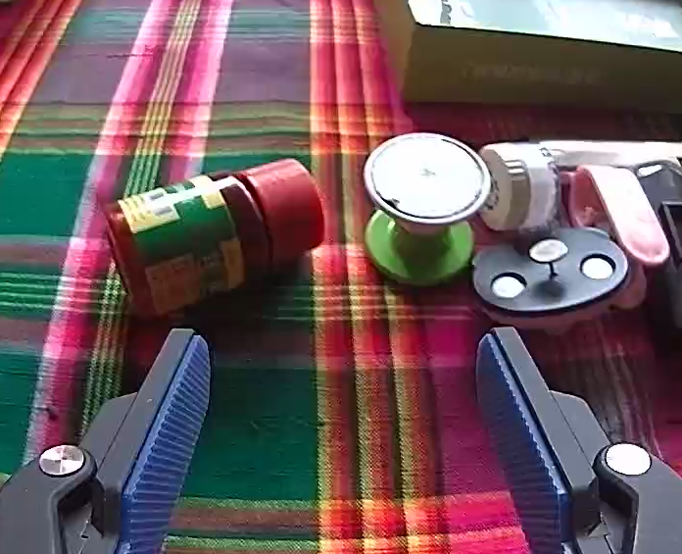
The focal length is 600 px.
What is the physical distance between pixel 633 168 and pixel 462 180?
0.264ft

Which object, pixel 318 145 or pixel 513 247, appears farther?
pixel 318 145

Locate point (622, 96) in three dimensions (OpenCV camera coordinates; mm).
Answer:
(119, -72, 226)

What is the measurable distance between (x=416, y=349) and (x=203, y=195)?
0.071 metres

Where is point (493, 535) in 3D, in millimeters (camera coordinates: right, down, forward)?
(38, 66, 139)

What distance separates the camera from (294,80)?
8.86 inches

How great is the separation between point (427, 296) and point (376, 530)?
70 millimetres

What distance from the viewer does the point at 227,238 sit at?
150 millimetres

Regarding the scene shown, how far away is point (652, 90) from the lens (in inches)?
8.85

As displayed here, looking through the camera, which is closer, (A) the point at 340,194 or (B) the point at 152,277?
(B) the point at 152,277

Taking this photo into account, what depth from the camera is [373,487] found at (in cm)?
14.5

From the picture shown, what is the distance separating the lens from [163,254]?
0.469ft

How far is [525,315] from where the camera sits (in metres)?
0.155

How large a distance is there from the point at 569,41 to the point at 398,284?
11.4 cm

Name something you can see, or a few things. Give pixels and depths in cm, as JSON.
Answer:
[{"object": "white bottle", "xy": [521, 187], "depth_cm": 17.3}, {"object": "green spool", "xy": [425, 207], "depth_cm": 15.4}, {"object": "red-capped jar", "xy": [215, 234], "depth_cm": 14.8}, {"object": "open green box", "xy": [587, 10], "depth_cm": 27.8}]

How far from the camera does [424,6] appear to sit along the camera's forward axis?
0.261m

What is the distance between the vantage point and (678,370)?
0.168 meters

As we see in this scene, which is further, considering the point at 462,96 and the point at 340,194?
the point at 462,96
